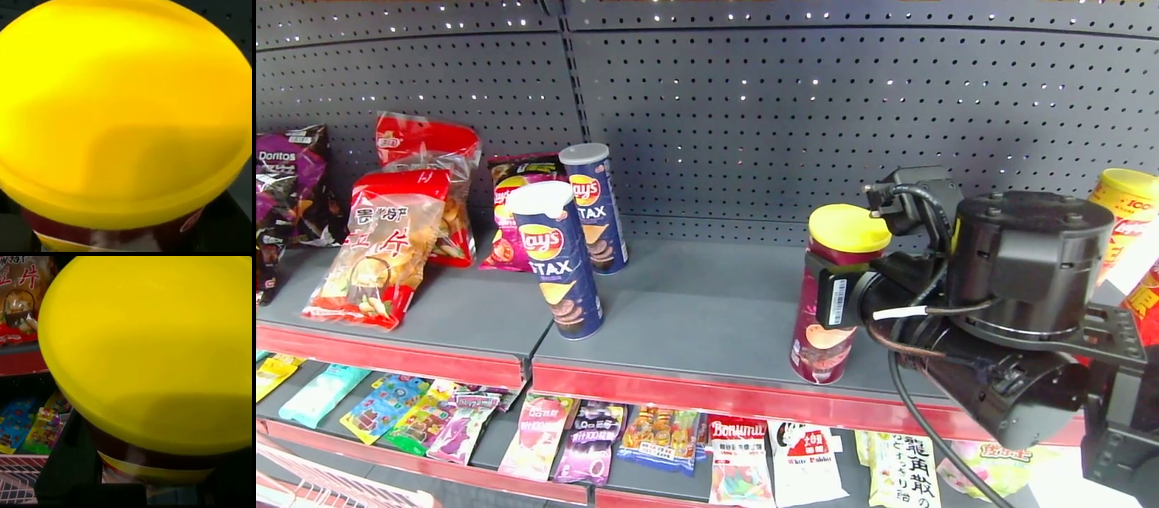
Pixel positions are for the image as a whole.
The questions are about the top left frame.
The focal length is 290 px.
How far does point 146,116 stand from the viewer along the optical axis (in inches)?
2.49

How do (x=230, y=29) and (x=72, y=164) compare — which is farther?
(x=230, y=29)

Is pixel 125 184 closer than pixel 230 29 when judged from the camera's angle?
Yes

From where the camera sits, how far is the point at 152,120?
63mm

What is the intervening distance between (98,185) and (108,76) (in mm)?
26

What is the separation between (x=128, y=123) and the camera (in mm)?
62

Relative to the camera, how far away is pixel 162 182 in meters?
0.057

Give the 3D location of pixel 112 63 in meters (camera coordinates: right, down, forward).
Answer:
(-0.003, -0.014, 0.070)

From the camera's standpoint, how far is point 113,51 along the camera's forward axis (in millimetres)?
72

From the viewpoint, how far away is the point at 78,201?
0.174 feet

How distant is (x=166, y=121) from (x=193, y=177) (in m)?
0.012

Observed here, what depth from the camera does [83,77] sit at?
0.220 ft

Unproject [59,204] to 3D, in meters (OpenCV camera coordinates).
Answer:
(-0.012, 0.014, 0.052)

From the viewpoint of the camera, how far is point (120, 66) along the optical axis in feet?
0.228

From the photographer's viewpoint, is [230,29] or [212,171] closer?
[212,171]

